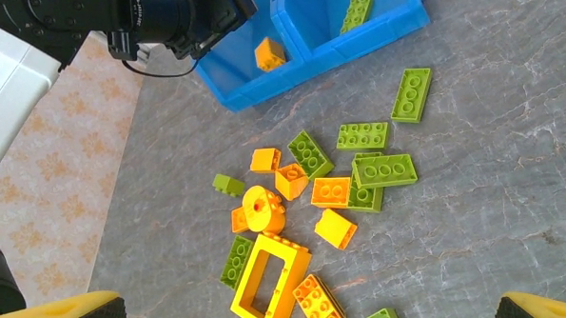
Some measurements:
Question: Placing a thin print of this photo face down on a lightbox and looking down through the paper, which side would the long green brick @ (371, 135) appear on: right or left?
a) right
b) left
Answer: b

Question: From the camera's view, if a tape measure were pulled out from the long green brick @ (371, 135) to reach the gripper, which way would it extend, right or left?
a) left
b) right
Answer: a

